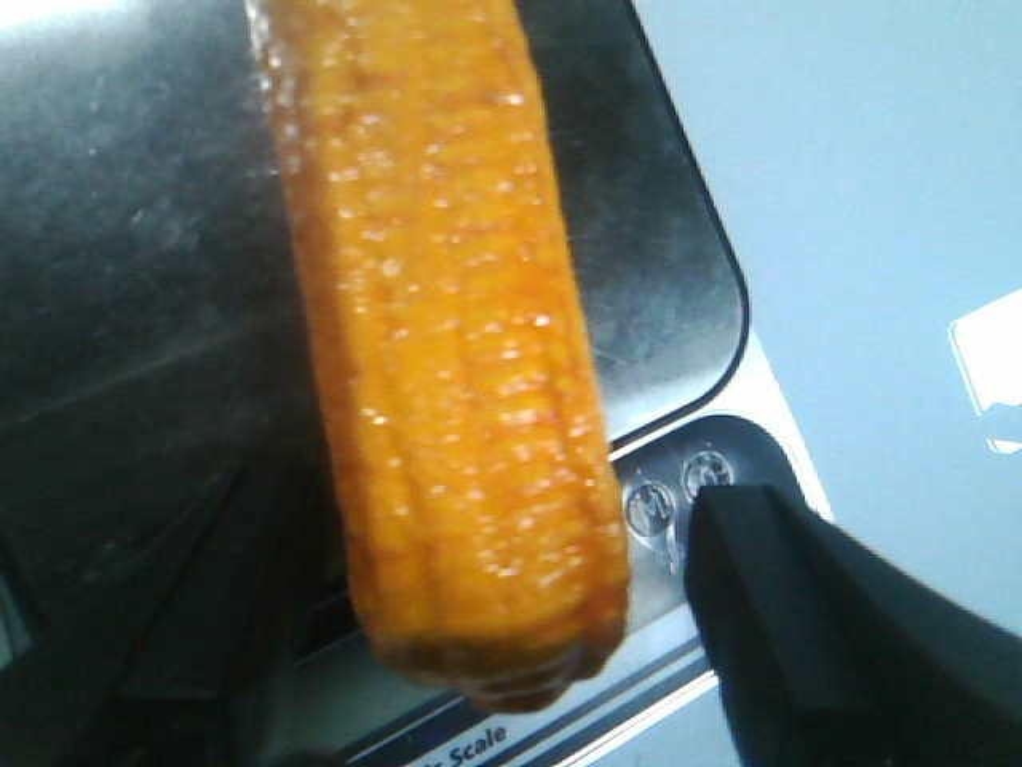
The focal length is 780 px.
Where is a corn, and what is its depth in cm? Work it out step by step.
Position in the image: (481, 496)
Opposite edges: (315, 367), (582, 320)
Apparent span = √((582 − 315)² + (367 − 320)²) = 271 px
Real span ≈ 3.5 cm
Distance = focal length × real span / apparent span = 780 × 3.5 / 271 = 10.1 cm
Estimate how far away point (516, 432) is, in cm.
9.7
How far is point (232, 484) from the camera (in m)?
0.104
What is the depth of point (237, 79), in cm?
13.1
